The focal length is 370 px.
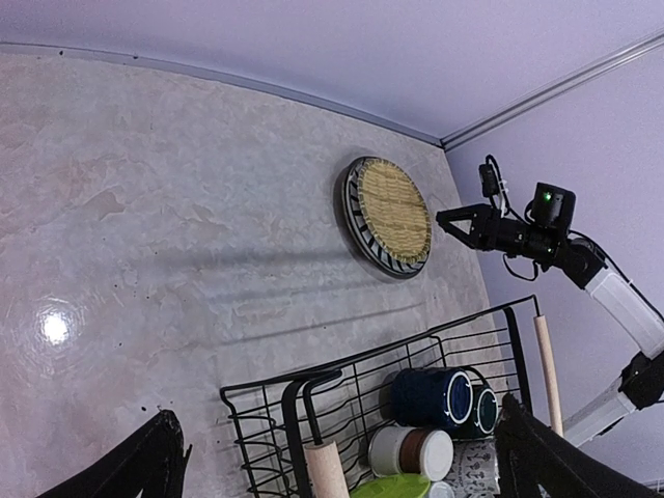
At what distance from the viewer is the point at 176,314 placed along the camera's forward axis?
13.32 inches

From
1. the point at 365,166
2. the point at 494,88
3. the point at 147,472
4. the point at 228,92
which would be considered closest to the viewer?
the point at 147,472

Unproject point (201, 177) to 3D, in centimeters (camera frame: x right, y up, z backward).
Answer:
(-15.2, 8.4, -40.3)

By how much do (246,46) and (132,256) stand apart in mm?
331

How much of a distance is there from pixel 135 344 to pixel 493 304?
825 millimetres

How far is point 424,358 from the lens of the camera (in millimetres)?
579

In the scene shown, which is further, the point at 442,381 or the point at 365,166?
the point at 365,166

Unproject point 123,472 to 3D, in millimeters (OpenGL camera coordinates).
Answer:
(-48, -51, -63)

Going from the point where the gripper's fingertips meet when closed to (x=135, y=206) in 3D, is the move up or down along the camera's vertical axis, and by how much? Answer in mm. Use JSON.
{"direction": "up", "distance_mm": 95}

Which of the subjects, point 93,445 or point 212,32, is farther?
point 212,32

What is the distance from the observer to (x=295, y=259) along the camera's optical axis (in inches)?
18.14

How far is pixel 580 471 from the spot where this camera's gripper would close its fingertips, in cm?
6.4

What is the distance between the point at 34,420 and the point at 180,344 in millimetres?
164

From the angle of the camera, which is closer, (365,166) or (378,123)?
(365,166)

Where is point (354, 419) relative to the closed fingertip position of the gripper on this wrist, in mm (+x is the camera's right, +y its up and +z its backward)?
(27, -171, -350)

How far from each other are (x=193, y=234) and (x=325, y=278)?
0.611 feet

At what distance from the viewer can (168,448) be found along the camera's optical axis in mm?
85

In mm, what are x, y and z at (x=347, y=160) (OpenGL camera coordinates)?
(23, 149, -597)

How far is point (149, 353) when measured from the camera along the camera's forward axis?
0.308 meters

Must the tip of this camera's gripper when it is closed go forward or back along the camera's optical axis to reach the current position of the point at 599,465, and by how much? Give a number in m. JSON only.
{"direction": "back", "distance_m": 0.041}

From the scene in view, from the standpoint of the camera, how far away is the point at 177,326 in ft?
1.100

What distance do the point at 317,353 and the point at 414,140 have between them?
1.800 feet

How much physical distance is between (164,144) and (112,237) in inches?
5.06

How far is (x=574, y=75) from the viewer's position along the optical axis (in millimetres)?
666

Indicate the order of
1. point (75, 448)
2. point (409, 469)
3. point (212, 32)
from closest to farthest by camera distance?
point (75, 448)
point (409, 469)
point (212, 32)

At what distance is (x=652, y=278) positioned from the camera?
584 millimetres

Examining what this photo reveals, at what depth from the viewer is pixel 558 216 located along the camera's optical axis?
0.492 m
